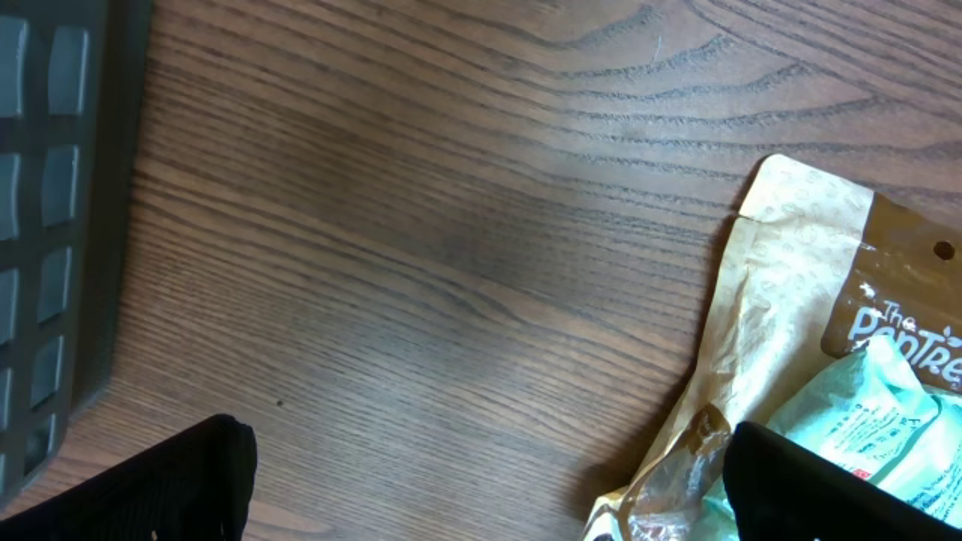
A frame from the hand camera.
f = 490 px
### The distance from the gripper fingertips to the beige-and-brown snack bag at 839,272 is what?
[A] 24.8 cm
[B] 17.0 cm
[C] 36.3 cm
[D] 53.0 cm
B

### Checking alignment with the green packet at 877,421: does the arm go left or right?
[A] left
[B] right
B

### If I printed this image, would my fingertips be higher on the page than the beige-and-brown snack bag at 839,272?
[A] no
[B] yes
A

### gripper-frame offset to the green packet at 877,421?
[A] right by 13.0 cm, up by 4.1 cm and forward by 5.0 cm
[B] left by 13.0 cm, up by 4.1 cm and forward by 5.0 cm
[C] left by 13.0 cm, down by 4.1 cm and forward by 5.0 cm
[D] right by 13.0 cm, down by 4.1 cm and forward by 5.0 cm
D

